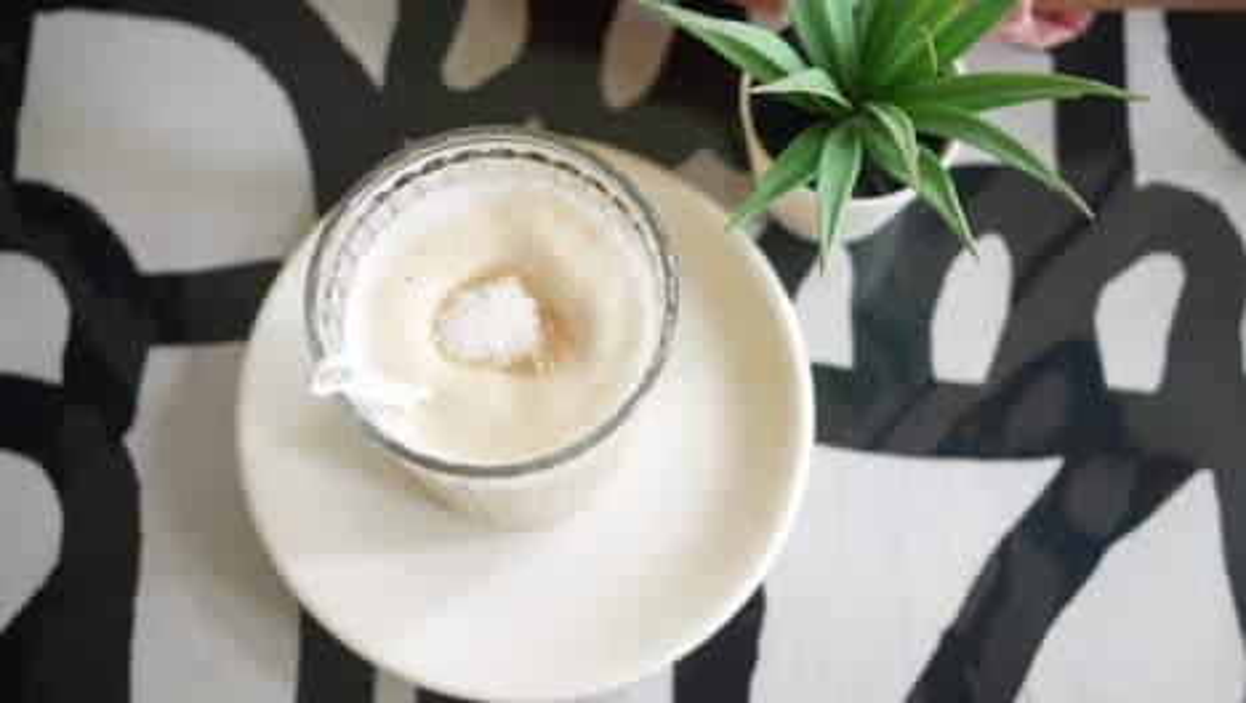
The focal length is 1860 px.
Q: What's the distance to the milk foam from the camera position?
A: ~446mm
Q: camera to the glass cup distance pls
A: ~446mm
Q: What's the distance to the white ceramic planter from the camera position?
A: ~492mm
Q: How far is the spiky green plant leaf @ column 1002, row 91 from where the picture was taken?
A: ~450mm
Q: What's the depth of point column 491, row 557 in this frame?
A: ~464mm
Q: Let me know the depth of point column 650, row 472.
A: ~471mm
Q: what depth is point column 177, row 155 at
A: ~542mm
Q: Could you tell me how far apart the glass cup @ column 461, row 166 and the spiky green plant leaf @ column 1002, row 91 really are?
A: ~132mm
